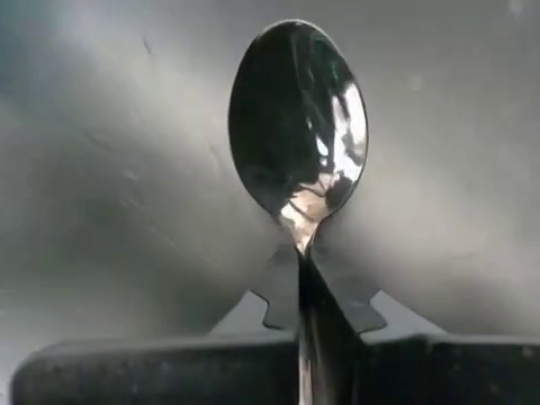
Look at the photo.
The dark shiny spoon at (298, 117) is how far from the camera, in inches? 5
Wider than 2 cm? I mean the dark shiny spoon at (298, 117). Yes
